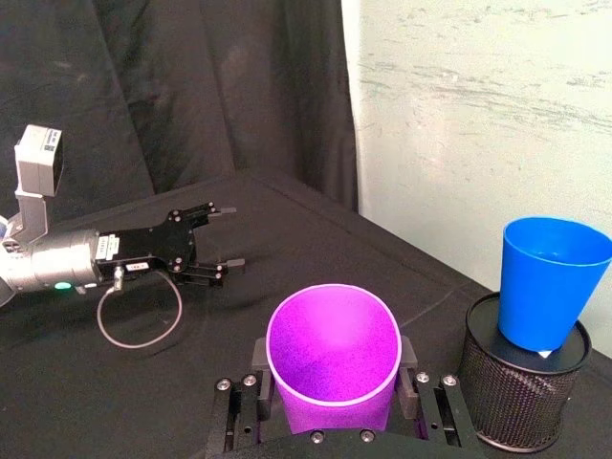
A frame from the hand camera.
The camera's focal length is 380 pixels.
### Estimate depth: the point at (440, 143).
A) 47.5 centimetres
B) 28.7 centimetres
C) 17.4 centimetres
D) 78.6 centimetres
D) 78.6 centimetres

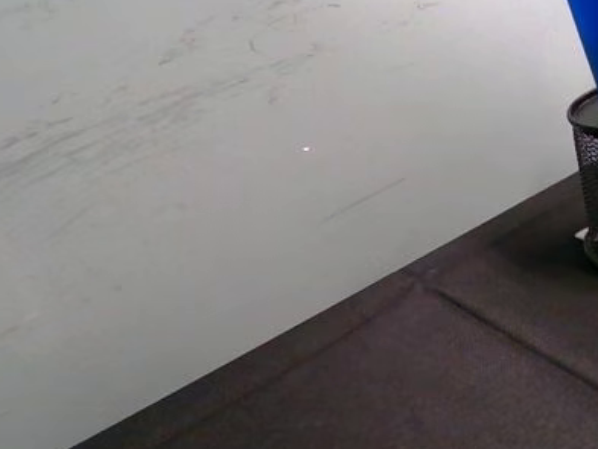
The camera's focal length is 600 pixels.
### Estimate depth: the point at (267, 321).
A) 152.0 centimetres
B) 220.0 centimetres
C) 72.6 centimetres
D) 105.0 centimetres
C) 72.6 centimetres

